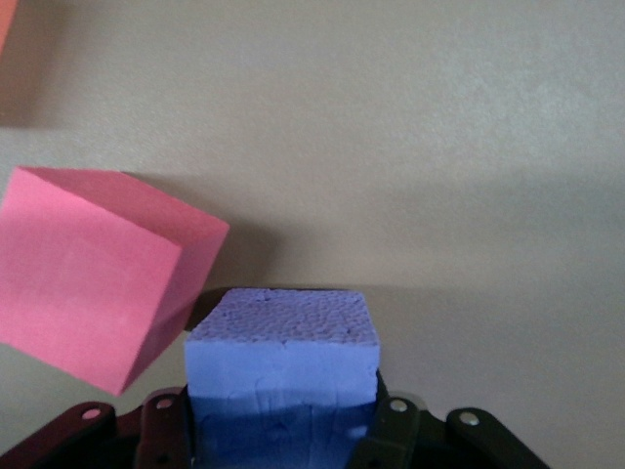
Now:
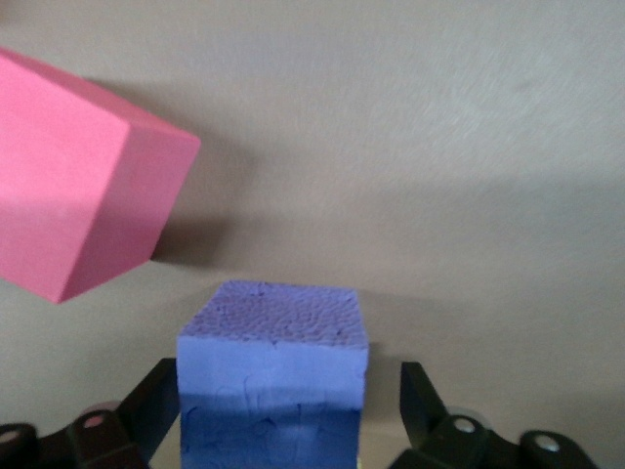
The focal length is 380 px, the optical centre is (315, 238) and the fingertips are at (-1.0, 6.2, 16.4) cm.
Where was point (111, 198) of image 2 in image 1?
[163, 304]
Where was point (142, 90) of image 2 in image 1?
[175, 182]
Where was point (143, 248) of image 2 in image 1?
[180, 325]
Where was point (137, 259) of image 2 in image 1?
[175, 334]
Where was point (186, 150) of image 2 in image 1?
[217, 240]
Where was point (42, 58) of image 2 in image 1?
[89, 163]
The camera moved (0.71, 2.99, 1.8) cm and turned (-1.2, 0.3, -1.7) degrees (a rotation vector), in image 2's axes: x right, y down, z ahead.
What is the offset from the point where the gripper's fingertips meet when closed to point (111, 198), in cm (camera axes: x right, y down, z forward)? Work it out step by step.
Same point in image 1: (163, 304)
Lens distortion: small
With the camera's turn undone = (163, 304) rotated by (1.2, -0.3, 1.7) degrees = (159, 291)
Shift in y = 291 - 198 = 93 px
Pixels from centre = 291 - 238 = 53 px
Depth = (focal length · move down - pixels from centre · move ahead) / shift = (380 · 2.99 - 53 · 1.8) / 93 = (1136.2 - 95.4) / 93 = 1040.8 / 93 = 11.2 cm
Right of the camera = (x - centre x) · depth / focal length = (111 - 315) · 11.2 / 380 = -6.0 cm
Down from the camera = (y - centre y) · depth / focal length = (198 - 238) · 11.2 / 380 = -1.2 cm
From the fingertips = (right, down, depth) - fingertips = (-6.0, -1.2, 11.2) - (-1.0, 6.2, 16.4) = (-5.0, -7.4, -5.2) cm
Between the fingers? no
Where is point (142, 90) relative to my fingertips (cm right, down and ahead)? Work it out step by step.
Same point in image 1: (175, 182)
Lens distortion: small
With the camera's turn undone = (175, 182) rotated by (1.2, -0.3, 1.7) degrees = (174, 170)
Shift in y = 170 - 90 = 80 px
Pixels from centre = 170 - 238 = -68 px
Depth = (focal length · move down - pixels from centre · move ahead) / shift = (380 · 2.99 - (-68) · 1.8) / 80 = (1136.2 - (-122.4)) / 80 = 1258.6 / 80 = 15.7 cm
Right of the camera = (x - centre x) · depth / focal length = (142 - 315) · 15.7 / 380 = -7.1 cm
Down from the camera = (y - centre y) · depth / focal length = (90 - 238) · 15.7 / 380 = -6.1 cm
From the fingertips = (right, down, depth) - fingertips = (-7.1, -6.1, 15.7) - (-1.0, 6.2, 16.4) = (-6.1, -12.3, -0.7) cm
Between the fingers? no
